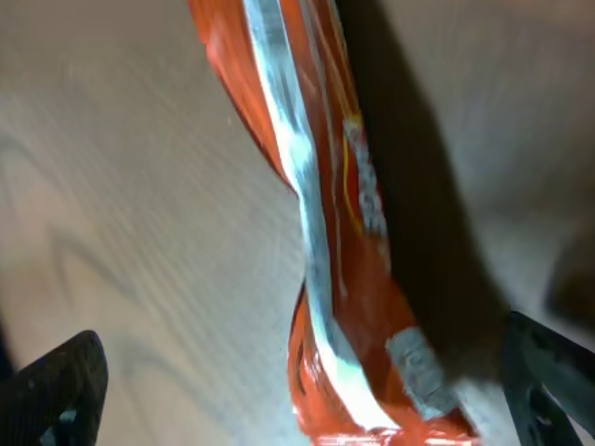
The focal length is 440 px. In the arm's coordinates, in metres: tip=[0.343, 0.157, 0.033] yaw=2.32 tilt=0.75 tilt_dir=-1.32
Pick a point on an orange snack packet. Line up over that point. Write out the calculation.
Orange snack packet: pixel (372, 396)
Spot straight below the gripper: (309, 349)
Error right in the image ≈ 0.014 m
Error up in the image ≈ -0.008 m
Image right, in the arm's axes = (cos(yaw), sin(yaw)) = (cos(2.32), sin(2.32)) = (-0.681, 0.732)
Image up, in the arm's axes = (-sin(yaw), cos(yaw)) = (-0.732, -0.681)
Move = error right × image right + error up × image up = 0.014 × (-0.681, 0.732) + (-0.008) × (-0.732, -0.681) = (-0.004, 0.016) m
Target = tip + move = (0.343, 0.157) + (-0.004, 0.016) = (0.339, 0.173) m
Length of the move = √((-0.004)² + 0.016²) = 0.016 m
Lined up to begin with (within 0.02 m)? 0.016 < 0.02, so yes
